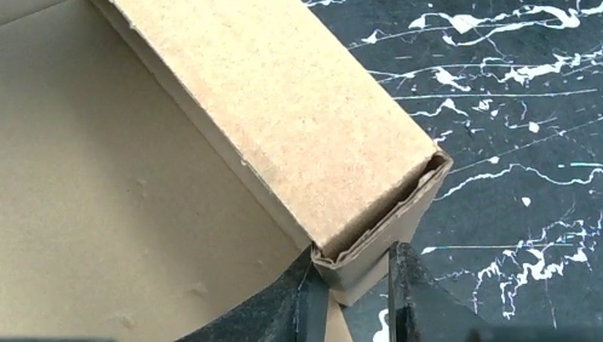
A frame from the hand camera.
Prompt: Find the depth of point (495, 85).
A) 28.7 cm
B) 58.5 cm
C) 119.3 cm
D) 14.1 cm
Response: A)

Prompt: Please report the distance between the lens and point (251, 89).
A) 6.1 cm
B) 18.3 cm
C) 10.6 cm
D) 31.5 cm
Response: C)

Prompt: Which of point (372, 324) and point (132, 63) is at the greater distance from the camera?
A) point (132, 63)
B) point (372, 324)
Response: A)

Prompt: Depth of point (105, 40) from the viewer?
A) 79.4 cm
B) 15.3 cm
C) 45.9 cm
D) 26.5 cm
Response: D)

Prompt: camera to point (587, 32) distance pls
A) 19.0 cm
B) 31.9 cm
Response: B)

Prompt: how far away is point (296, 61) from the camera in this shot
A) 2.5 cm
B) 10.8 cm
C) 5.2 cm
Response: B)

